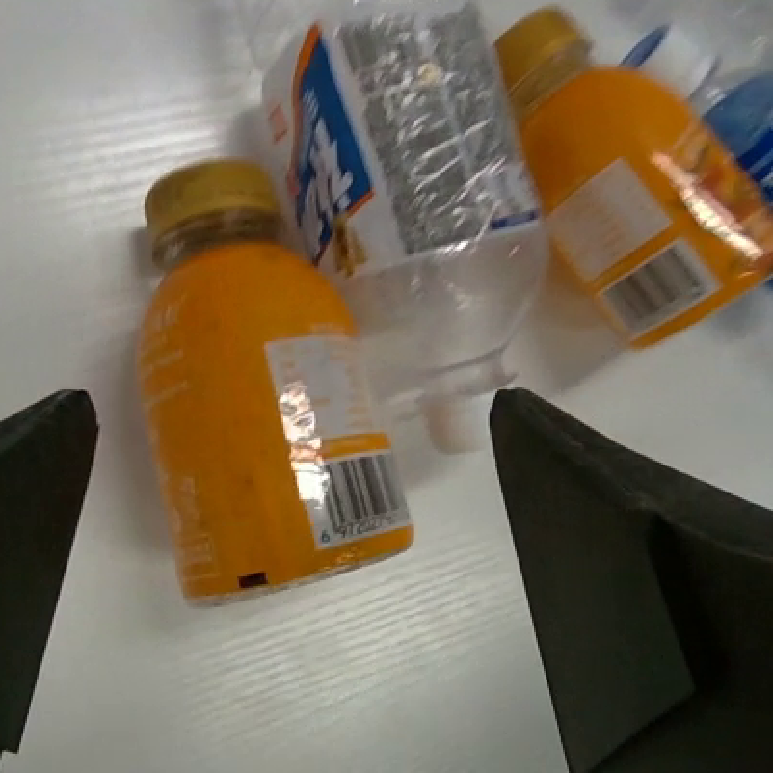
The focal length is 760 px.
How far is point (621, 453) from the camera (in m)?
0.105
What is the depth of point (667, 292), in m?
0.234
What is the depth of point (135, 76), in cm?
24.5
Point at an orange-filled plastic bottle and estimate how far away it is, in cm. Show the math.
Position in the image: (664, 228)
Endpoints: (507, 31), (722, 303)
Apparent size = √((722 - 507)² + (303 - 31)²) = 347 px
Physical size ≈ 11.5 cm
Depth = focal length · physical size / apparent size = 760 · 11.5 / 347 = 25.2 cm
